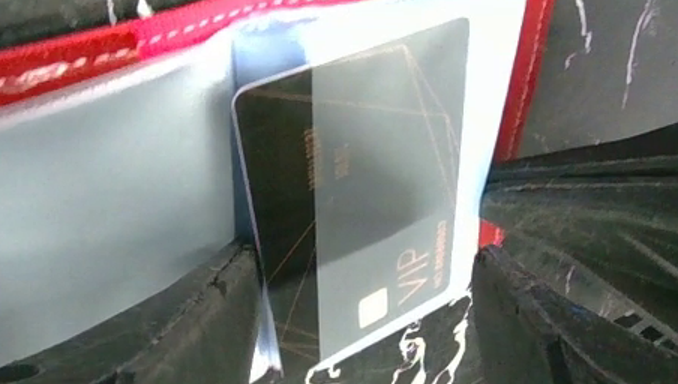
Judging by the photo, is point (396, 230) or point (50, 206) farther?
point (396, 230)

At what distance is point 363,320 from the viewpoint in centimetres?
17.7

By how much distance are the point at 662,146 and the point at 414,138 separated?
59 millimetres

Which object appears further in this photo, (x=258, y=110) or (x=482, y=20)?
(x=482, y=20)

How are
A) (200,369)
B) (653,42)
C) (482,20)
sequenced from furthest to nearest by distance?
(653,42)
(482,20)
(200,369)

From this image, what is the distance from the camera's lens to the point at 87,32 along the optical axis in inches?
4.19

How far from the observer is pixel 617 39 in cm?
19.1

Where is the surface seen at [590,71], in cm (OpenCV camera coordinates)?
(7.6, -3.7, 19.2)

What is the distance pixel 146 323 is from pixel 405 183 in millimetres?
77

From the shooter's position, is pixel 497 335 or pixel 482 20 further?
pixel 482 20

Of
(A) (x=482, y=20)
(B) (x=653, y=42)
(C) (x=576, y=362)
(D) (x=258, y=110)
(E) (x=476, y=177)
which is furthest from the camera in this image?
(B) (x=653, y=42)

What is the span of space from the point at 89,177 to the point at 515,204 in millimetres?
103

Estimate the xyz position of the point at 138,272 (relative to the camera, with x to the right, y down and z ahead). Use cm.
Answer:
(-4.0, 1.6, 13.1)

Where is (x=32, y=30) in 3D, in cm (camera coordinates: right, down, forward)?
(-4.8, -2.5, 10.3)

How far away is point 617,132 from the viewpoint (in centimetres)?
22.2

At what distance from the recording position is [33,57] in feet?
0.337

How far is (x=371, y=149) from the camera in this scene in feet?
0.471

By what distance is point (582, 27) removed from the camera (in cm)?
17.9

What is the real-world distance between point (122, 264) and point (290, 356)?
0.058m

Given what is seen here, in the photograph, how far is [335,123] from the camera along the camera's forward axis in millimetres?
134

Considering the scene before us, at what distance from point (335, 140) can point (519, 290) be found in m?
0.050

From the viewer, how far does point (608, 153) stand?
0.511 ft

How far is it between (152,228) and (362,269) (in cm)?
5.7
